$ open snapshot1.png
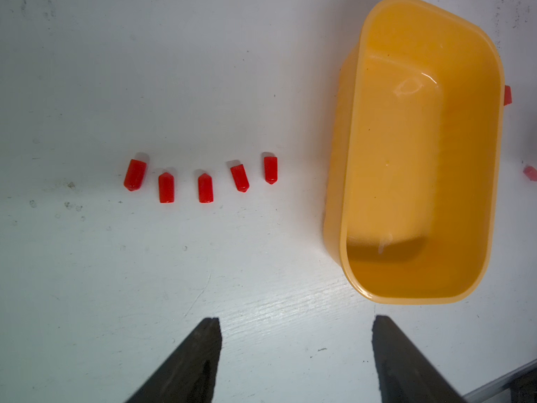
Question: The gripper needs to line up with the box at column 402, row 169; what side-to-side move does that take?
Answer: Roughly 120 millimetres to the right for the box at column 402, row 169.

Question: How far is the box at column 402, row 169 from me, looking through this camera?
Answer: 274 millimetres, roughly.

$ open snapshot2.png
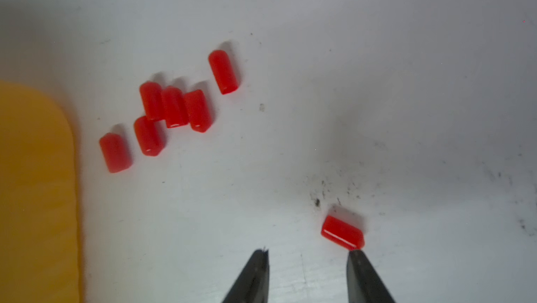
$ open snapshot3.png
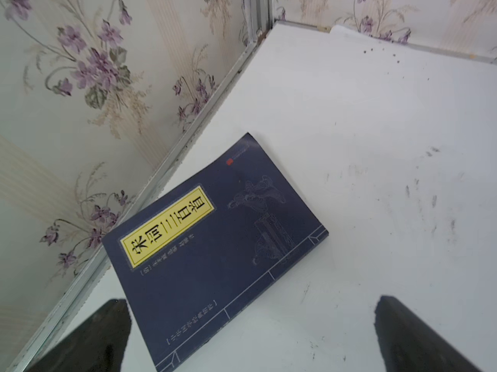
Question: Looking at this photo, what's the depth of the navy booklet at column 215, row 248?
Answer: Approximately 248 millimetres.

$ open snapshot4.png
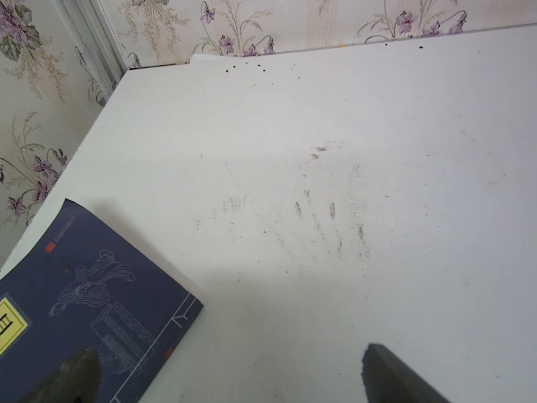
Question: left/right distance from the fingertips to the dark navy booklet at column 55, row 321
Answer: Best guess: 117 millimetres to the left.

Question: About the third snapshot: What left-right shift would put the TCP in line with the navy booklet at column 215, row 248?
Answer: It comes to 37 millimetres to the left.

